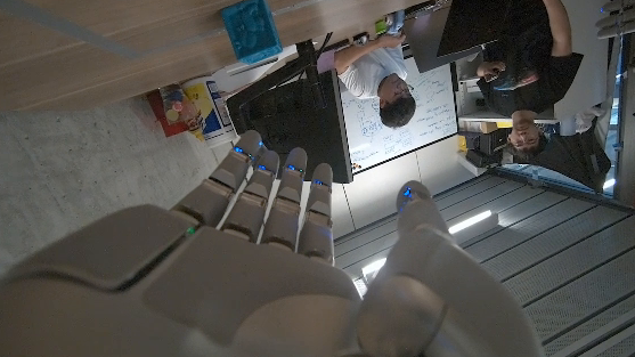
The distance of the blue cube at (252, 27) from the spot at pixel (477, 188) is about 3.1 metres.
From the viewpoint of this photo, the spot at pixel (600, 142) is 1.9 metres away.
The distance from the spot at pixel (414, 37) to the spot at pixel (600, 142) is 2.0 metres.
